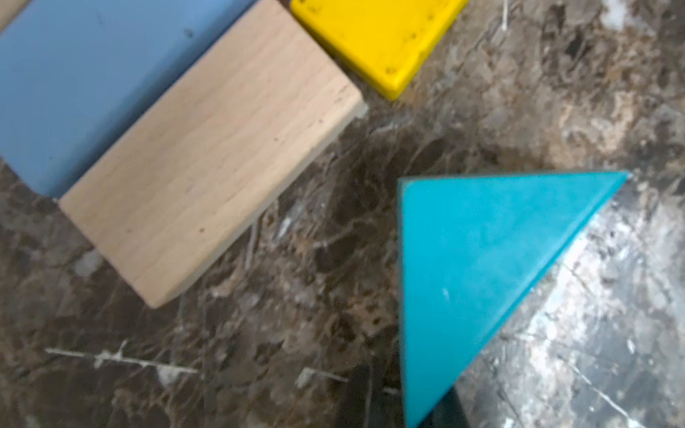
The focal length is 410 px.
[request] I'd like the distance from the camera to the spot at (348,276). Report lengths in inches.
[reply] The spot at (348,276) sits about 4.1 inches away.
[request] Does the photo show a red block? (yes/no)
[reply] no
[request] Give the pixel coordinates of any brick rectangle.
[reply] (101,39)
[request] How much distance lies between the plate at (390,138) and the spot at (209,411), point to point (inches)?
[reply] No plate in view, so I can't say.
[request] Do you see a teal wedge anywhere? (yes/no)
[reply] yes
